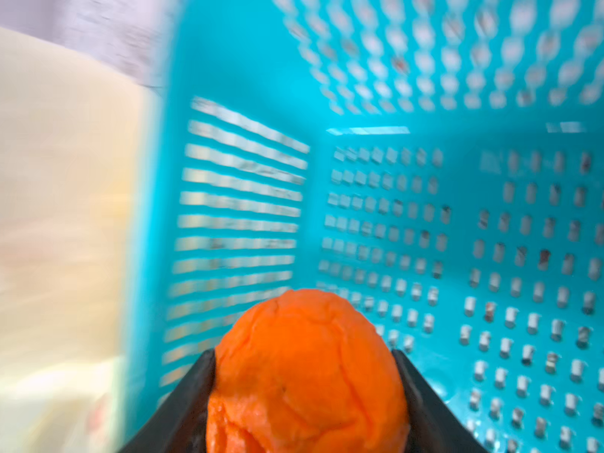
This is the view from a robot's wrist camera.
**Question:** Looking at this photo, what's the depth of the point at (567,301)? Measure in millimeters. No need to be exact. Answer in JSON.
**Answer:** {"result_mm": 121}

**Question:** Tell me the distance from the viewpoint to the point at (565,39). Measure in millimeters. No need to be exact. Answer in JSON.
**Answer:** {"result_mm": 88}

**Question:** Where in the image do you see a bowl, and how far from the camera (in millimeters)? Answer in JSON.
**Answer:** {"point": null, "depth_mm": null}

